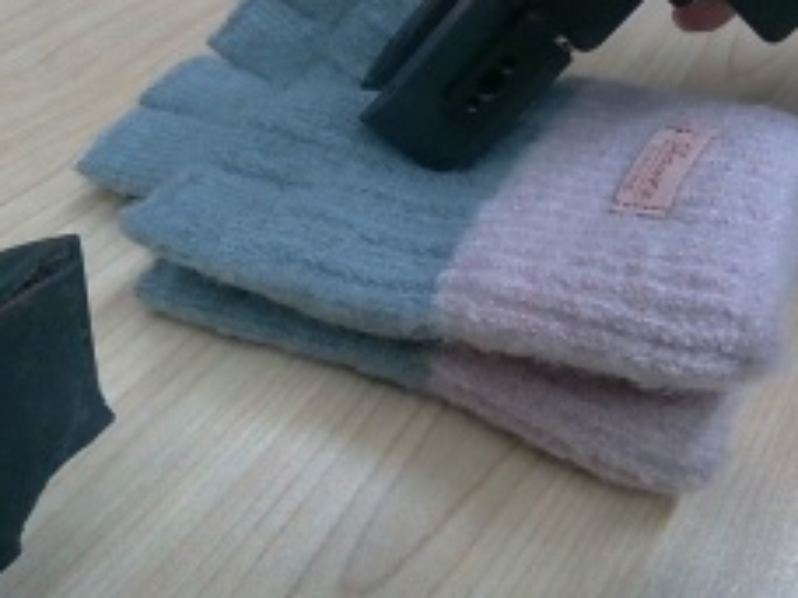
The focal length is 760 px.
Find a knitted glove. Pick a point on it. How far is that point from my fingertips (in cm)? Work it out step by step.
Where the fingertips would meet: pixel (457, 292), depth ≈ 11.4 cm
Knitted glove: pixel (645, 438), depth ≈ 12.7 cm
Forward = object depth − fingertip depth = 12.7 − 11.4 = 1.3 cm
Right of the fingertips ≈ 3.3 cm
Down from the fingertips ≈ 2.6 cm
Total distance = √(forward² + right² + down²) = √(1.3² + 3.3² + 2.6²) = 4.4 cm
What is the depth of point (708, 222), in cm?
12.5
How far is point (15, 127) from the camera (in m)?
0.21
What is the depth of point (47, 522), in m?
0.13
